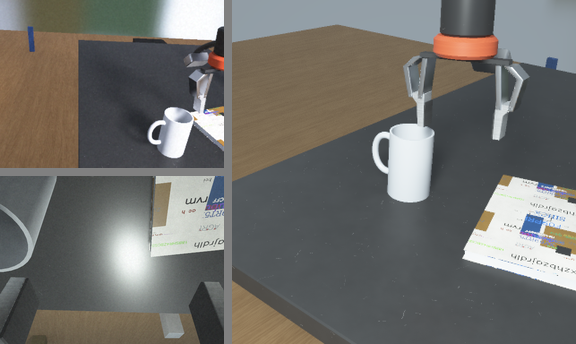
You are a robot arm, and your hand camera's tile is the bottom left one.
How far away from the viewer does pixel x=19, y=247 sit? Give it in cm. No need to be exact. roughly 15 centimetres
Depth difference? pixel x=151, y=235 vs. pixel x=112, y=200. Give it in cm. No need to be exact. roughly 4 centimetres
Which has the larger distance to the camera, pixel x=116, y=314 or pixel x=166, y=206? pixel x=116, y=314
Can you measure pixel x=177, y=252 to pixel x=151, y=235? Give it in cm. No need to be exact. roughly 4 centimetres
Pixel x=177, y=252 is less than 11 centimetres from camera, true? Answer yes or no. no
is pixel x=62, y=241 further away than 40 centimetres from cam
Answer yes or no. no
